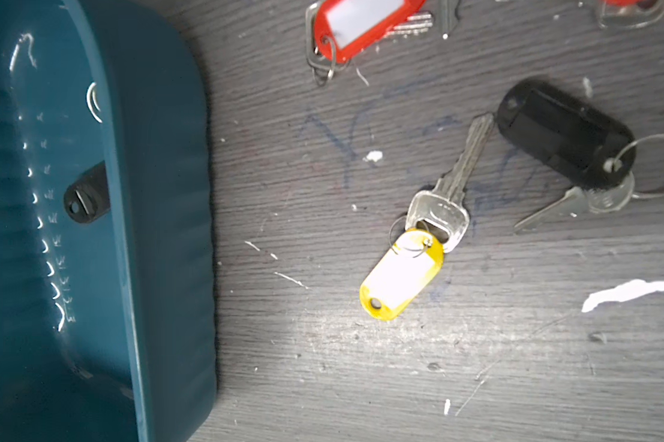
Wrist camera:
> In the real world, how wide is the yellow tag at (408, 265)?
22 mm
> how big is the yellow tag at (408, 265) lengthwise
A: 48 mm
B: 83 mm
A
